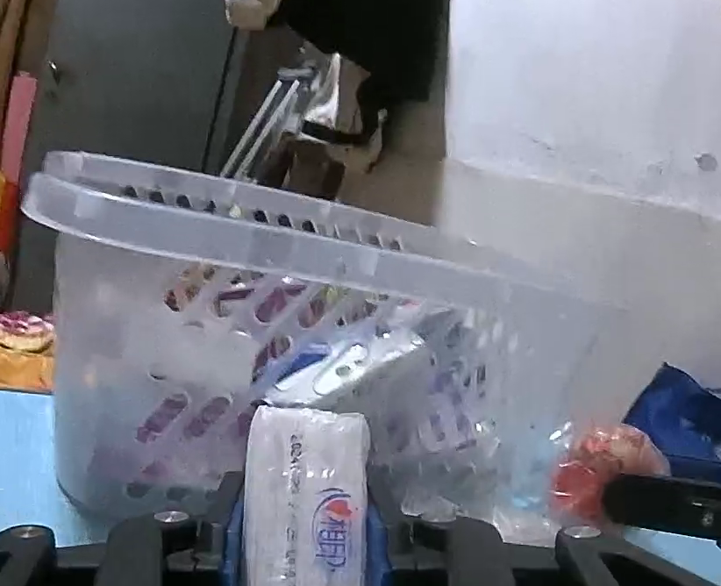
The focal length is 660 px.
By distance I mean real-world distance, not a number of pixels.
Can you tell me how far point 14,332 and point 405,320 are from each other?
0.983 m

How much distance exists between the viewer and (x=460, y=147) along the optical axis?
1296 millimetres

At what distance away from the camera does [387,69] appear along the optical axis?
1.310m

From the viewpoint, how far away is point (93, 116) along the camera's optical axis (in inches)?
93.51

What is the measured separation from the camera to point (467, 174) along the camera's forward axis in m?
1.272

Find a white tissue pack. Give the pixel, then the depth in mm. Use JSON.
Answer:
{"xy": [309, 532], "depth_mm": 122}

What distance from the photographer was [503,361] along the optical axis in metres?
0.283

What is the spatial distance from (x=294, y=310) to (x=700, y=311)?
75.7 centimetres

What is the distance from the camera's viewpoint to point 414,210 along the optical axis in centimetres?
141.0

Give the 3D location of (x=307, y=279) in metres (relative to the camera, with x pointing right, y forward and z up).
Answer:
(-0.018, 0.225, 0.005)

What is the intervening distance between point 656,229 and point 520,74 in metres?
0.440

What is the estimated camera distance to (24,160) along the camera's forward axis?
2.281 metres

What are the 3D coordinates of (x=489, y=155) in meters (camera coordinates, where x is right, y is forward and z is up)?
(0.250, 1.224, 0.264)

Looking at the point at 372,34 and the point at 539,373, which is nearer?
the point at 539,373

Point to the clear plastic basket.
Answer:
(267, 233)

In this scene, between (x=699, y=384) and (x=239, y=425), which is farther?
(x=699, y=384)

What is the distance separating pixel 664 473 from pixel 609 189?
2.750 feet

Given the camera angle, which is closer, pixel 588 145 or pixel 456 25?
pixel 588 145

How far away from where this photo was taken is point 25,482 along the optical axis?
242 millimetres
